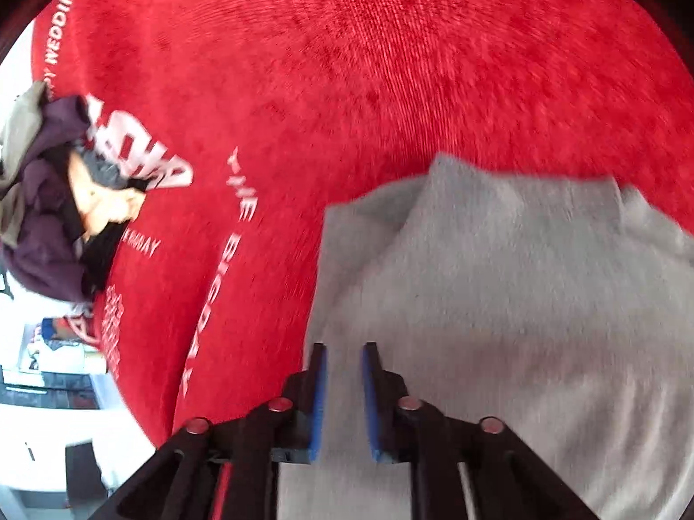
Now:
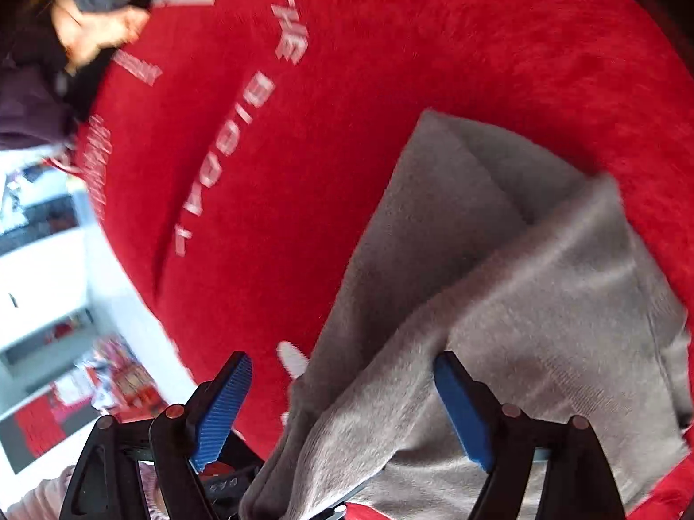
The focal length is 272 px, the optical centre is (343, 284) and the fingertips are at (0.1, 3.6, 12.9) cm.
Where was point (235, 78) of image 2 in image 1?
[214, 241]
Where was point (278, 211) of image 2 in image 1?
[252, 337]
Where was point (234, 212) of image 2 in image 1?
[222, 346]
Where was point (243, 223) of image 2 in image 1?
[229, 355]
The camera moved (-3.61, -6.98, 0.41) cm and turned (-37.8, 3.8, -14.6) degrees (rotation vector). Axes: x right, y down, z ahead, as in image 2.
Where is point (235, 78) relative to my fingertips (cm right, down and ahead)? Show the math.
Match in image 1: (214, 241)
Lens distortion: too large to triangulate
Depth by eye ≈ 18.6 cm
Right of the camera ≈ -10.1 cm
Down from the camera ≈ -19.4 cm
Offset = (right, down, depth) − fingertips = (-10.1, -19.4, 18.6) − (0.1, 3.6, 12.9) = (-10.2, -23.0, 5.7) cm
Between the fingers? no
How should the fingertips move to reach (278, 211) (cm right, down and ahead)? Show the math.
Match in image 1: (252, 337)
Lens distortion: small
Corrected for the turn = (252, 337) rotated by (37.8, -3.8, 14.6) degrees = (231, 114)
Shift in y = 114 − 211 = -97 px
Pixels from centre = 114 − 284 = -170 px
Depth = (focal length × move down − pixels from centre × move ahead) / shift = (272 × (-6.98) − (-170) × 0.41) / (-97) = (-1898.56 − (-69.7)) / (-97) = -1828.86 / (-97) = 18.9 cm
Right of the camera ≈ -4.7 cm
Down from the camera ≈ -5.3 cm
Offset = (right, down, depth) − fingertips = (-4.7, -5.3, 18.9) − (0.1, 3.6, 12.9) = (-4.8, -8.9, 6.0) cm
Between the fingers? no
